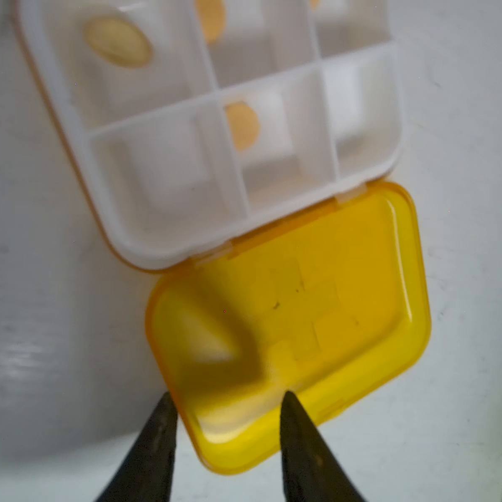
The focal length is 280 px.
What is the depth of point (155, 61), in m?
0.075
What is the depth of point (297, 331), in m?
0.105
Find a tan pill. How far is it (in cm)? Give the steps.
Pixel: (116, 39)
Edge pixels: (106, 59), (131, 23)
Apparent span = sqrt((131 - 106)^2 + (59 - 23)^2) = 44 px
True span: about 1.1 cm
Distance = focal length * true span / apparent span = 280 * 1.1 / 44 = 7.0 cm
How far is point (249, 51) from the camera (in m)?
0.082
